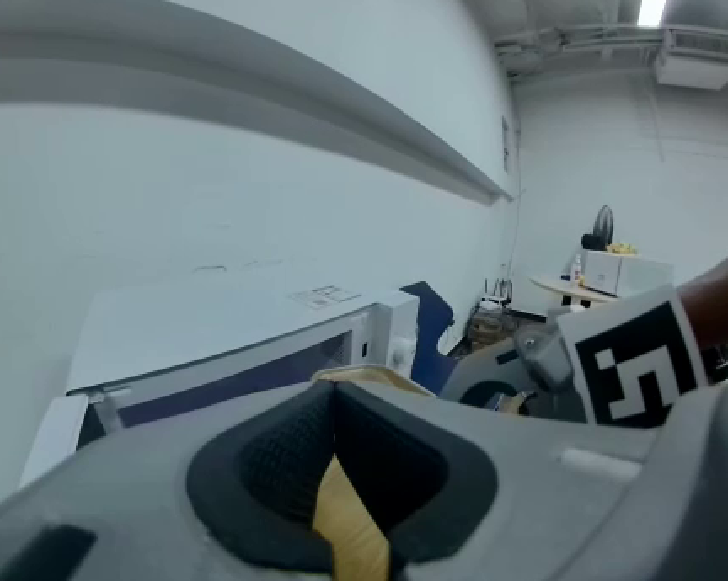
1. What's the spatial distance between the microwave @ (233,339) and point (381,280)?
~36 in
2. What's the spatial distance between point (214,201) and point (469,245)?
~79 in
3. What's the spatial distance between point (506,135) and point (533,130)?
~32 in
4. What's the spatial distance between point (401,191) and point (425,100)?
~16 in
